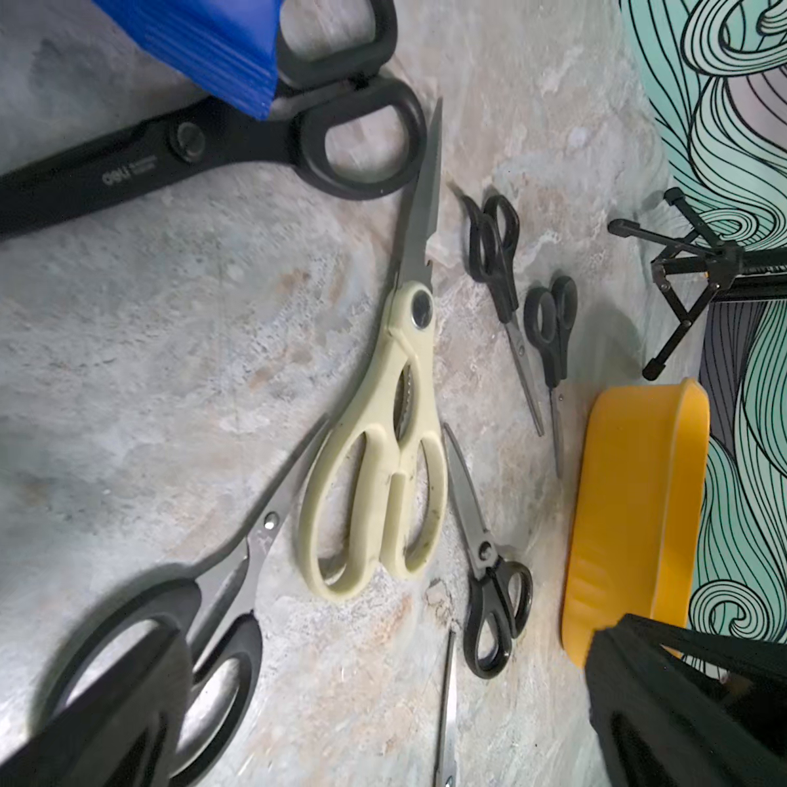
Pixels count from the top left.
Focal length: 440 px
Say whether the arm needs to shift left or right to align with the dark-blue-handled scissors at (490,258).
right
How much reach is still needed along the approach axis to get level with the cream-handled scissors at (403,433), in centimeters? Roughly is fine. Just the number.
10
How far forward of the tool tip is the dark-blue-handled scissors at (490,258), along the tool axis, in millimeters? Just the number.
177
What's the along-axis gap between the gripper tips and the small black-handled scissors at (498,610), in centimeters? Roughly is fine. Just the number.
12
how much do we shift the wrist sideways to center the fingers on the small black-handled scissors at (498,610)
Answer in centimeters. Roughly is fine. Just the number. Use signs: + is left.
-7
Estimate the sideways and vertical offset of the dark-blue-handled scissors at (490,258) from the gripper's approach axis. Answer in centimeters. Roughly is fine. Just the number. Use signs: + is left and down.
-5, -5
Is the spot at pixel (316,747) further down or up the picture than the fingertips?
down
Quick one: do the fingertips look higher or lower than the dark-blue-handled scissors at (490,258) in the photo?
lower
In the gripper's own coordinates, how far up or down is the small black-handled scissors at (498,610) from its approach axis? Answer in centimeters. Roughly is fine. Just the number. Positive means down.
14
